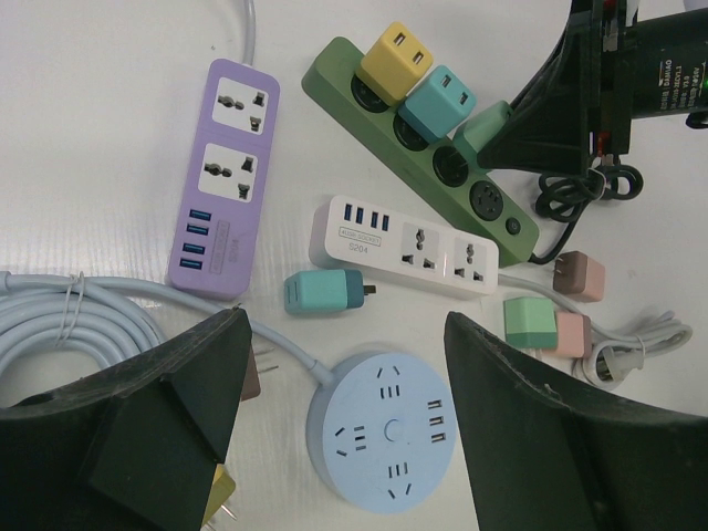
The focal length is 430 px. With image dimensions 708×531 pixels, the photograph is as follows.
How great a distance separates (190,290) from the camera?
10.27 inches

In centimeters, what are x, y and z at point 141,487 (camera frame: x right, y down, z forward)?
(-3.9, 3.9, 7.7)

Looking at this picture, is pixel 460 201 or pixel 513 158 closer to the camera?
pixel 513 158

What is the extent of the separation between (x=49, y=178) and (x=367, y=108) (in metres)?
0.22

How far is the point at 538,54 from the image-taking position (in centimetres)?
49.0

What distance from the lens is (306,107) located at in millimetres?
345

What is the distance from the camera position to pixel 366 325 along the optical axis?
13.23 inches

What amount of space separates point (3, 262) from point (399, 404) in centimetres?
25.8

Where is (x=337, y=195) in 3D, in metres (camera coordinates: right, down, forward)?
(-0.016, -0.059, 0.344)

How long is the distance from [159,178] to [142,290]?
0.08 meters

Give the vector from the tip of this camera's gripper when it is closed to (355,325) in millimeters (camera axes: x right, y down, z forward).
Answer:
(2, 27, 182)

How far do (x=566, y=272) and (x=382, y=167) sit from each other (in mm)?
216

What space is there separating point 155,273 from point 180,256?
1.28 inches

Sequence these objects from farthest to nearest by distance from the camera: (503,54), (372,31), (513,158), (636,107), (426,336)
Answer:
(503,54) > (372,31) > (426,336) > (513,158) > (636,107)

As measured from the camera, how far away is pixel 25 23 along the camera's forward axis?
267 millimetres

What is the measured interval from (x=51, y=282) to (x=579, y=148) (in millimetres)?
327

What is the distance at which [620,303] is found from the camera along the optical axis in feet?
1.57

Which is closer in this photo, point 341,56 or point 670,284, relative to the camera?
point 341,56

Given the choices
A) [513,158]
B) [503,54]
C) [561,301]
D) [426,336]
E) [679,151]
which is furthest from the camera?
[679,151]

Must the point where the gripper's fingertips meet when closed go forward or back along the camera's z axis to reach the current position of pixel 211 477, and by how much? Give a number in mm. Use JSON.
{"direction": "back", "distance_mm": 36}

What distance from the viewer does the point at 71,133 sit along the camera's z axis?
0.878 ft

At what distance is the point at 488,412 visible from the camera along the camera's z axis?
9.6 cm

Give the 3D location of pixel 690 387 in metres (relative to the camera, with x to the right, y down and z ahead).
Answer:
(0.397, 0.141, 0.512)

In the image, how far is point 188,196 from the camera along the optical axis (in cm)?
26.4

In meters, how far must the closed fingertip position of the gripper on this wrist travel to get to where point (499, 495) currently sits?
0.08

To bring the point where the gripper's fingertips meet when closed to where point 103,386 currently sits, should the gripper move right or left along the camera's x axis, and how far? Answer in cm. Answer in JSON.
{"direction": "left", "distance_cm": 4.3}
